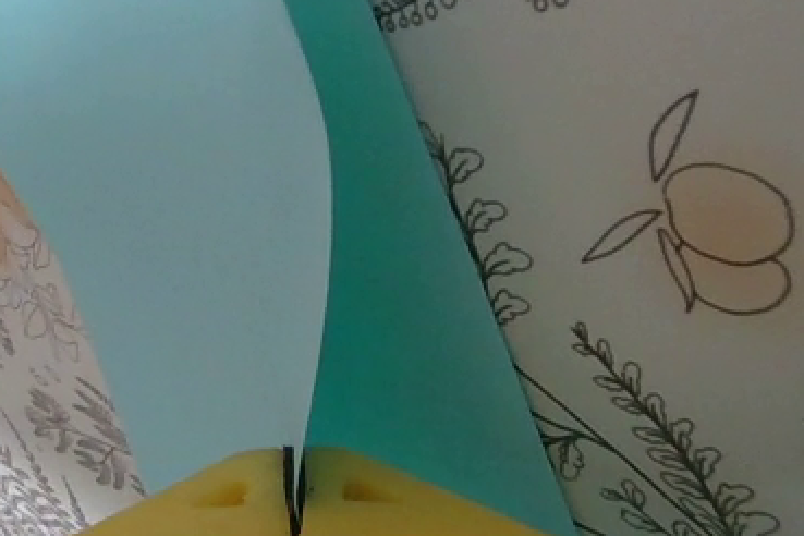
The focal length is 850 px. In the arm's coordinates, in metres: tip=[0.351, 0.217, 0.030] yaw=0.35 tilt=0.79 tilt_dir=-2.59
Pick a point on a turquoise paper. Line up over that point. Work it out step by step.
Turquoise paper: at (419, 391)
Where the gripper would land: (387, 406)
Error right in the picture ≈ 0.003 m
Error up in the picture ≈ 0.005 m
Picture right, in the arm's axes = (cos(yaw), sin(yaw)) = (cos(0.35), sin(0.35)) = (0.939, 0.343)
Picture up, in the arm's axes = (-sin(yaw), cos(yaw)) = (-0.343, 0.939)
Move = error right × picture right + error up × picture up = 0.003 × (0.939, 0.343) + 0.005 × (-0.343, 0.939) = (0.001, 0.006) m
Goal = tip + move = (0.351, 0.217) + (0.001, 0.006) = (0.352, 0.223) m
Length of the move = √(0.001² + 0.006²) = 0.006 m
Lined up before the move (within 0.02 m)? 0.006 < 0.02, so yes
